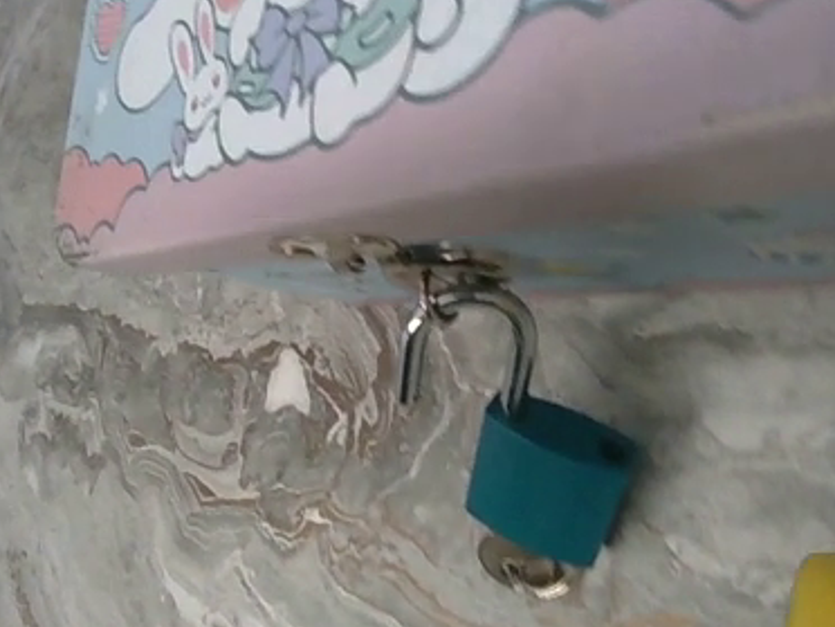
Which direction, right or left, would a robot push the hasp near <387, 255> to get it to the key near <528, 571>? Right
Need to move the gripper away from the padlock near <548, 486> — which way sideways should it go? Left
